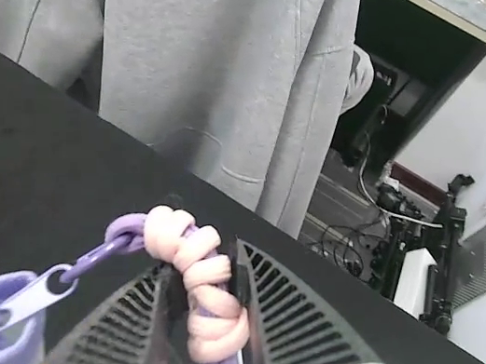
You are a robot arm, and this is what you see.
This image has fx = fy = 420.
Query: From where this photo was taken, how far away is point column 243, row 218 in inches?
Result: 16.7 inches
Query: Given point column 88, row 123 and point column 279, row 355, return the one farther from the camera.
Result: Point column 88, row 123
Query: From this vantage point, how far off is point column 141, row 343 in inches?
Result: 3.5 inches
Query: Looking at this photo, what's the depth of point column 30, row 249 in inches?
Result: 13.2 inches
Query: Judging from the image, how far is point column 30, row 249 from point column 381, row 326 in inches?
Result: 12.3 inches
